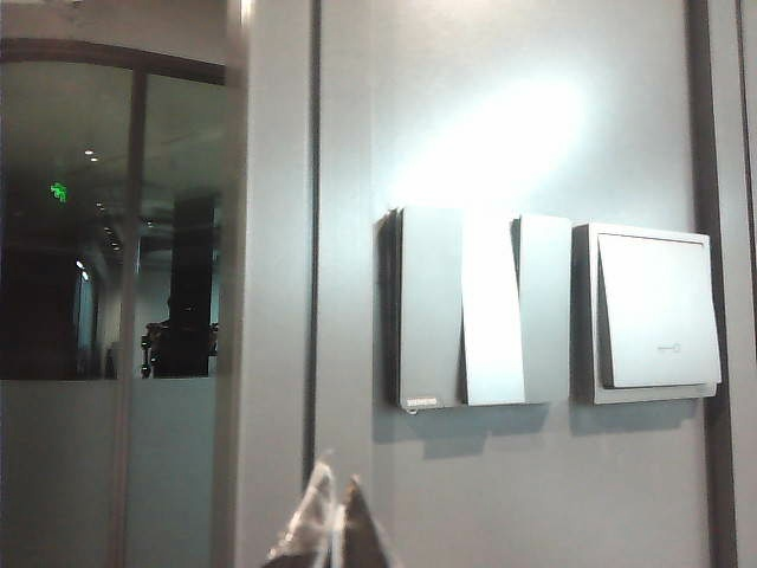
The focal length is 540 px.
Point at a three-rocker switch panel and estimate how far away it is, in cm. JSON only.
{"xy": [485, 310], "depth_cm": 23.7}
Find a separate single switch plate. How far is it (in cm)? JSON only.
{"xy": [651, 312], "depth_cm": 27.4}
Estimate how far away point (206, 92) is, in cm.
239.2
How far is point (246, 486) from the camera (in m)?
0.187
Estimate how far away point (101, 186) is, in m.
2.385
